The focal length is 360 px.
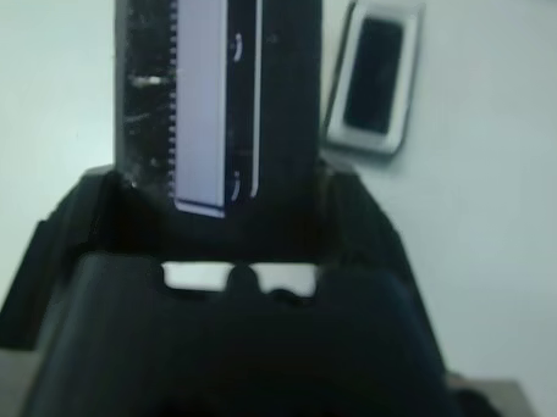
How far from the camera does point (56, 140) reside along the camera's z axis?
9.27 inches

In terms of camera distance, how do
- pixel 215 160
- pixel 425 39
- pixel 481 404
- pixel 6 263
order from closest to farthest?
pixel 481 404, pixel 215 160, pixel 6 263, pixel 425 39

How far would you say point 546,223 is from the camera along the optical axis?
0.821 ft

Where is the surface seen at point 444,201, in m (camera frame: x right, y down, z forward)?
(0.103, -0.005, 0.248)

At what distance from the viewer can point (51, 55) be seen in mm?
249

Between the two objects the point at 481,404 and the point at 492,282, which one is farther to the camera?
the point at 492,282

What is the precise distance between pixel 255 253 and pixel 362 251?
0.096 ft

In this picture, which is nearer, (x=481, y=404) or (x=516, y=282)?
(x=481, y=404)

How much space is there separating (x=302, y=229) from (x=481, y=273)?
7.22 inches

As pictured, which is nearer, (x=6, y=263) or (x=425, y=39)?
(x=6, y=263)

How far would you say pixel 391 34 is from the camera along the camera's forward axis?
257 millimetres

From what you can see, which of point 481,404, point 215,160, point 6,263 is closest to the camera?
point 481,404

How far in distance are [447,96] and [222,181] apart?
0.225 metres

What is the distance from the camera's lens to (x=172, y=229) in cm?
9.5

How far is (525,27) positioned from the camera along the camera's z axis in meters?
0.282

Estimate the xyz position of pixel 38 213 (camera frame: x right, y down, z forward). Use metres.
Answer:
(-0.163, 0.004, 0.223)

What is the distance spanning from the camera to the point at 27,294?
0.061 metres

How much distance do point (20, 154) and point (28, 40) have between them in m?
0.096

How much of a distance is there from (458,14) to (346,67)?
10.3 cm

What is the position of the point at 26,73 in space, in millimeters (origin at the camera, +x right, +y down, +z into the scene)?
(-191, -103, 244)

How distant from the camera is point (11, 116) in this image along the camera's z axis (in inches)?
9.27

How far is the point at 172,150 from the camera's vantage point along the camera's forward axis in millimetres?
91

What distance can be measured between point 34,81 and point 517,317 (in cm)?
35.8
